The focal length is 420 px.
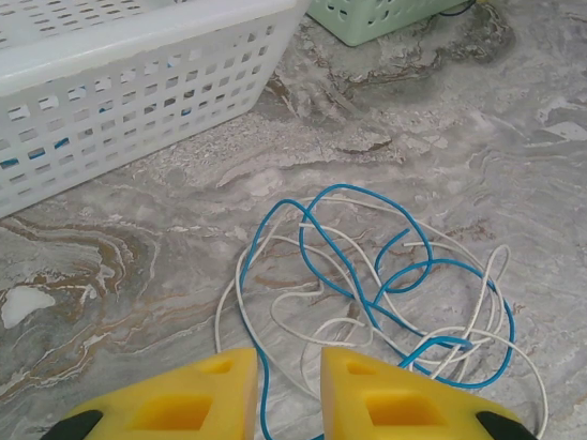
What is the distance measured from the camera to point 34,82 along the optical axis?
0.118m

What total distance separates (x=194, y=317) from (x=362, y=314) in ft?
0.264

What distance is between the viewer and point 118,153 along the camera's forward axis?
8.18 inches

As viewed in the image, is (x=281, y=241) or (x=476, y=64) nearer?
(x=281, y=241)

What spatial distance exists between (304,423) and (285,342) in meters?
0.035

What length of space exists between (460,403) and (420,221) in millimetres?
185

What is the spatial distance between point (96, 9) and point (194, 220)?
196 mm

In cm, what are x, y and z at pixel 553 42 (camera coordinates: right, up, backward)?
(23.5, 16.1, -37.9)

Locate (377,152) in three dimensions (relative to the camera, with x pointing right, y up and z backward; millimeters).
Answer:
(54, 43, -269)

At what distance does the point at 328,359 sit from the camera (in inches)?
3.29

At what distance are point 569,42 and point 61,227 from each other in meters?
0.441

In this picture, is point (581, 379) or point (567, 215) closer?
point (581, 379)

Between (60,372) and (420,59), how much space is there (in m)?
0.319

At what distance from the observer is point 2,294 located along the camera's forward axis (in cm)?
18.5

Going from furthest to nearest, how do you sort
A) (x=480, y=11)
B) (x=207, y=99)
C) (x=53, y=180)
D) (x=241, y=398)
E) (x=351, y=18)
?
(x=480, y=11) → (x=351, y=18) → (x=207, y=99) → (x=53, y=180) → (x=241, y=398)

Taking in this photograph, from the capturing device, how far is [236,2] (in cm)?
15.1

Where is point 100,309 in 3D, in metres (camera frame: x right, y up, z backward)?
(-0.088, -0.041, -0.188)

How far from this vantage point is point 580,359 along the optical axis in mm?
210

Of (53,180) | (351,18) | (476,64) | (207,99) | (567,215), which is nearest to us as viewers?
(53,180)

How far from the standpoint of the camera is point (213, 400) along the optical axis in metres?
0.069

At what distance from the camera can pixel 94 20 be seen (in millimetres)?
292

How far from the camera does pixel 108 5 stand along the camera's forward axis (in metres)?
0.306

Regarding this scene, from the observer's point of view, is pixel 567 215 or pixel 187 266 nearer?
pixel 187 266
